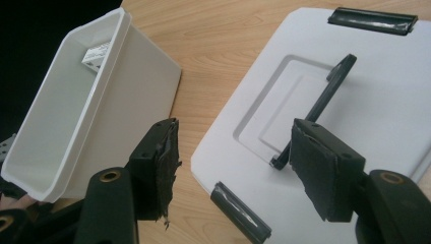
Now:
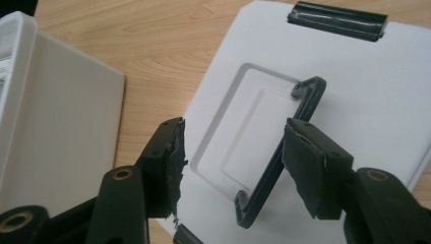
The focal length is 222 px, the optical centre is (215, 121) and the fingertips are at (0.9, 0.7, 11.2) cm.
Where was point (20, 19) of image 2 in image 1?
[122, 13]
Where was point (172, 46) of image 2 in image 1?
[224, 46]
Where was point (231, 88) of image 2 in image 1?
[274, 75]
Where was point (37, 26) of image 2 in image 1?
[131, 19]
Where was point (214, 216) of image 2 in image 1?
[251, 175]
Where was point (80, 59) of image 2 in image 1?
[154, 49]
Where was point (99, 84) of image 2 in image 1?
[163, 71]
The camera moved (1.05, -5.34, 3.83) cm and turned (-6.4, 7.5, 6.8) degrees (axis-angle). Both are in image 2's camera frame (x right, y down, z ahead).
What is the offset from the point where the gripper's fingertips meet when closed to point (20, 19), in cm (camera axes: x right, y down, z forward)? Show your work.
In image 1: (122, 13)
Lens distortion: small
With the camera's turn undone = (122, 13) rotated by (6.4, -7.5, -6.8) degrees = (62, -14)
Disparity in x = 62 - 20 = 42 px
Pixels from centre = 62 - 215 = -153 px
Depth = (focal length * move right - pixels from centre * move ahead) / disparity = (222 * 1.05 - (-153) * 3.83) / 42 = (233.1 - (-585.99)) / 42 = 819.09 / 42 = 19.5 cm
Right of the camera = (x - centre x) * depth / focal length = (20 - 215) * 19.5 / 222 = -17.1 cm
Down from the camera = (y - centre y) * depth / focal length = (19 - 121) * 19.5 / 222 = -9.0 cm
Offset = (right, down, depth) - fingertips = (-17.1, -9.0, 19.5) - (0.9, 0.7, 11.2) = (-18.0, -9.7, 8.3) cm
Between the fingers? no
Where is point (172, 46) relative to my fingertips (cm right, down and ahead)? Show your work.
In image 1: (224, 46)
Lens distortion: small
With the camera's turn undone = (224, 46) rotated by (6.4, -7.5, -6.8) degrees = (184, 18)
Disparity in y = 18 - 46 = -28 px
Pixels from centre = 18 - 121 = -103 px
Depth = (focal length * move down - pixels from centre * move ahead) / disparity = (222 * (-5.34) - (-103) * 3.83) / (-28) = (-1185.48 - (-394.49)) / (-28) = -790.99 / (-28) = 28.2 cm
Right of the camera = (x - centre x) * depth / focal length = (172 - 215) * 28.2 / 222 = -5.5 cm
Down from the camera = (y - centre y) * depth / focal length = (46 - 121) * 28.2 / 222 = -9.5 cm
Offset = (right, down, depth) - fingertips = (-5.5, -9.5, 28.2) - (0.9, 0.7, 11.2) = (-6.4, -10.2, 17.0) cm
Between the fingers? no
